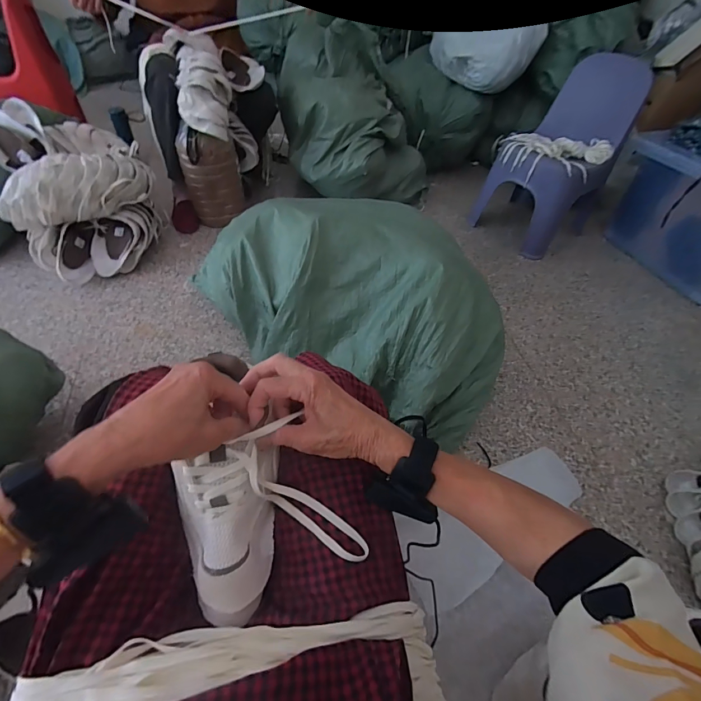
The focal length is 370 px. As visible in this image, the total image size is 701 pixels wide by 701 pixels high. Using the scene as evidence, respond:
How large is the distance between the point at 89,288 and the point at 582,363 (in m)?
1.511

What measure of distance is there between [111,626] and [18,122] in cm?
138.8

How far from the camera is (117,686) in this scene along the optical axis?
0.929 feet

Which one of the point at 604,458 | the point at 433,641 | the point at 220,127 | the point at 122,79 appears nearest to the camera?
the point at 433,641

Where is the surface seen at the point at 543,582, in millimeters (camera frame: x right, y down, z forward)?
(158, 190, 305)

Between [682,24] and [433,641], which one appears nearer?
[433,641]

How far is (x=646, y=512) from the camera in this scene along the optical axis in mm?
827

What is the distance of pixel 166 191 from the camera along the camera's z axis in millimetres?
1492

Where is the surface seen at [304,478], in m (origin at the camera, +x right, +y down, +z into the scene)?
(-0.048, 0.134, 0.391)

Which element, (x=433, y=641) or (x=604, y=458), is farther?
(x=604, y=458)

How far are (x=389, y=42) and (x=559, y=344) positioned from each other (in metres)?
2.028

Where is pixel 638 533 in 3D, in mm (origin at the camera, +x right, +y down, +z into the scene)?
(614, 390, 796)

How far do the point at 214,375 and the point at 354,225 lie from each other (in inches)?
25.95

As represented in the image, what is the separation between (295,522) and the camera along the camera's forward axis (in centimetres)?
38.0

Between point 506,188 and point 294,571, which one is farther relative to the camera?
point 506,188

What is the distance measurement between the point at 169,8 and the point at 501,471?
1.791 meters

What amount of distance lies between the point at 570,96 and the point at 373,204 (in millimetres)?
1001

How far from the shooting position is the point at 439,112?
1654 millimetres

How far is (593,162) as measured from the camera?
130.9 centimetres

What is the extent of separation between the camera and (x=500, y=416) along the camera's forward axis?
0.968 meters

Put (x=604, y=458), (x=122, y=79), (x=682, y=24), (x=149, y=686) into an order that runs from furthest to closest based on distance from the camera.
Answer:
(x=122, y=79), (x=682, y=24), (x=604, y=458), (x=149, y=686)

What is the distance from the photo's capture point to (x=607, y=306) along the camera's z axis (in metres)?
1.276

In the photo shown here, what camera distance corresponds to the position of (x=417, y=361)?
2.632 ft
